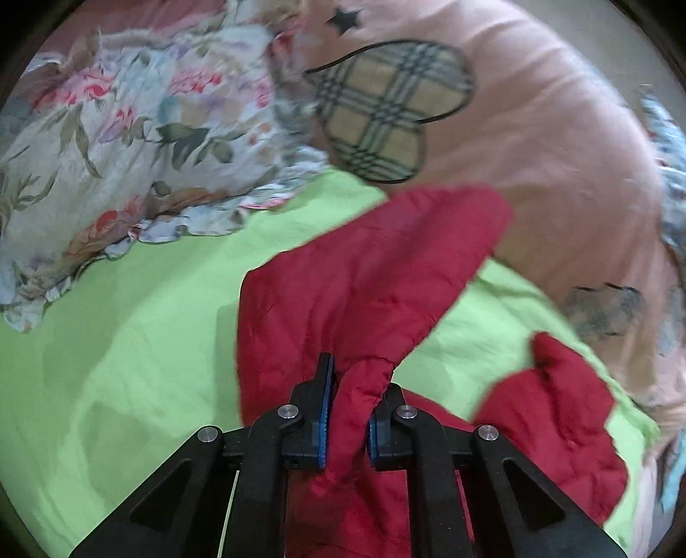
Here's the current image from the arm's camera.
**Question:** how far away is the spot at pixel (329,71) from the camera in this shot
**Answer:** About 9.7 inches

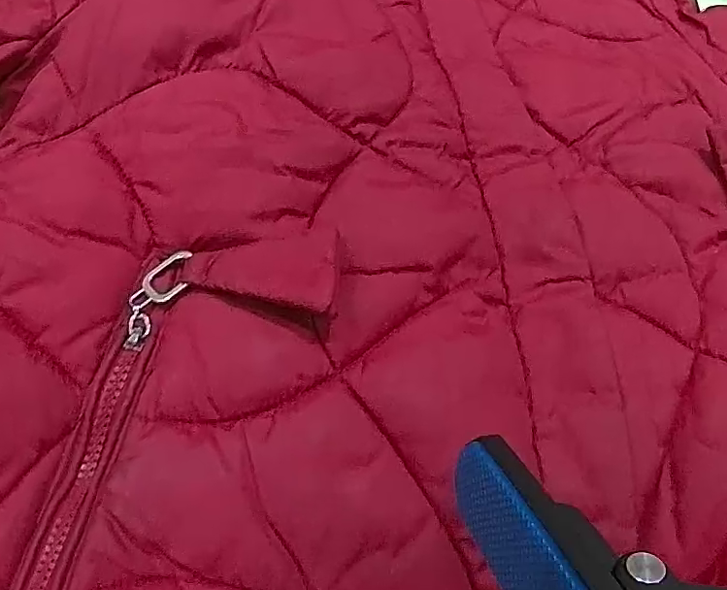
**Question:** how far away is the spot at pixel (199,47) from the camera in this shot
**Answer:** About 11.6 inches

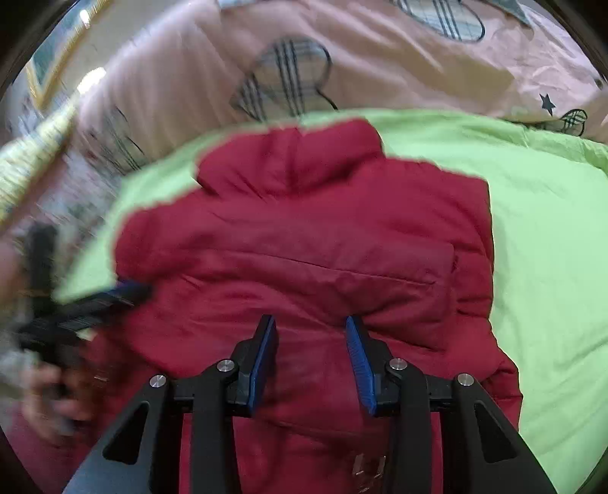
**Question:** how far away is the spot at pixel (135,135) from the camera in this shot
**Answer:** About 14.4 inches

